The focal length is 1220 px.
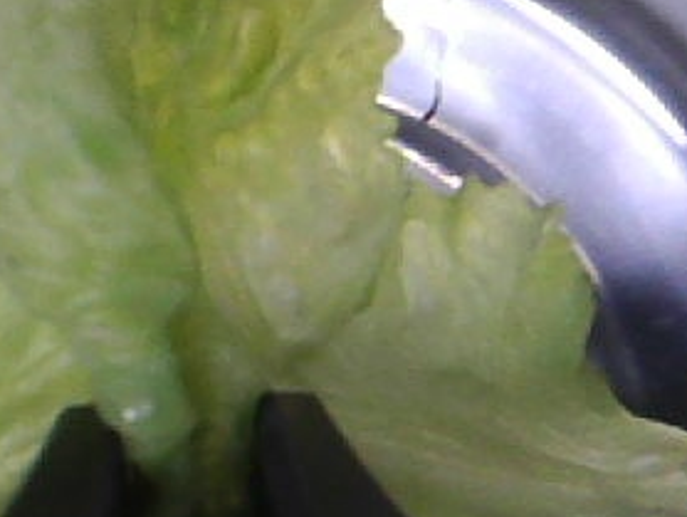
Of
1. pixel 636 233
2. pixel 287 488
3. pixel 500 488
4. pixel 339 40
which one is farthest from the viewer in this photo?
pixel 636 233

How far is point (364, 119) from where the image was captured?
0.390 feet

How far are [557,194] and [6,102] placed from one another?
0.094m

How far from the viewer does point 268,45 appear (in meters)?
0.119

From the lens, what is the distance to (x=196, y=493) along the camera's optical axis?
0.361 ft

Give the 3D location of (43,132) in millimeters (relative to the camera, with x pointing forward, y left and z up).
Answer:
(110, 28, 12)

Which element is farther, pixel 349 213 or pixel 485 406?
pixel 485 406

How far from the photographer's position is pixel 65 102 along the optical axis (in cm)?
11.0

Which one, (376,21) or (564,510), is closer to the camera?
(376,21)

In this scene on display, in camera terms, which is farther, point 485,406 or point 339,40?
point 485,406

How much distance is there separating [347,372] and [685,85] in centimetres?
7.2

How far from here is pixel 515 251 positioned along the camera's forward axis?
0.148 metres

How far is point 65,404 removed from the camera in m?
0.110

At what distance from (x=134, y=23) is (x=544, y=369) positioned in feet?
0.217

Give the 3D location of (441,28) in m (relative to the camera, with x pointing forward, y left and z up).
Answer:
(0.182, -0.014, 0.034)

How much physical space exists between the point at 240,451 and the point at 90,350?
0.66 inches

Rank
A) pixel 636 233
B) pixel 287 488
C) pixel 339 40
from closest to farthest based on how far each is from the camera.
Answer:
pixel 287 488, pixel 339 40, pixel 636 233

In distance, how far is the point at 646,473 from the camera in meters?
0.152

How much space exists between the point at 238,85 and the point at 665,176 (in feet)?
0.271

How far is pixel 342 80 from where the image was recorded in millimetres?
120

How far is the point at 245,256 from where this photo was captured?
0.116 meters

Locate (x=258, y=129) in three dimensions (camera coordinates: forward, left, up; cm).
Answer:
(11.7, 0.8, 1.2)

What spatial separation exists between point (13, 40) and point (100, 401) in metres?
0.035
